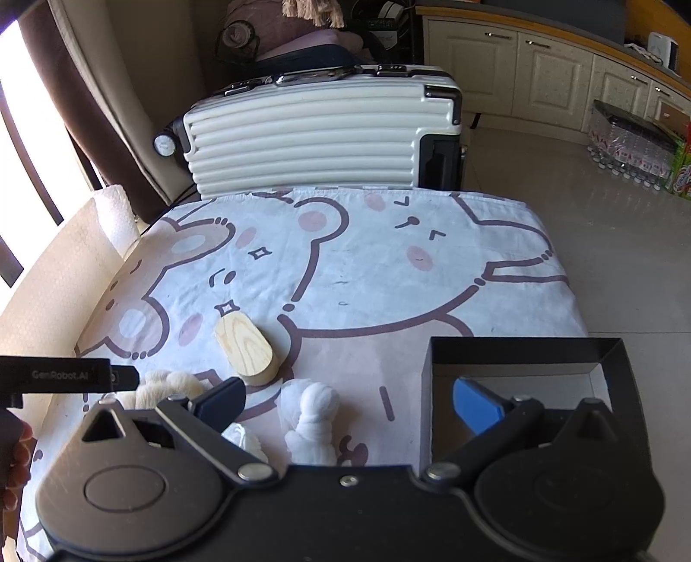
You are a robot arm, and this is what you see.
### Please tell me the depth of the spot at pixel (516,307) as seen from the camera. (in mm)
303 mm

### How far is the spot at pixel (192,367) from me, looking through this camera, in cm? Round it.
31 cm

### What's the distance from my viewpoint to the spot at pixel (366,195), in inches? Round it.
18 in

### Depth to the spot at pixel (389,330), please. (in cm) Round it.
33 cm

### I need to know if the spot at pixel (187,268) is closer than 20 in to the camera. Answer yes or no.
yes

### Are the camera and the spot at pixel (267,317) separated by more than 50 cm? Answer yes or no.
no

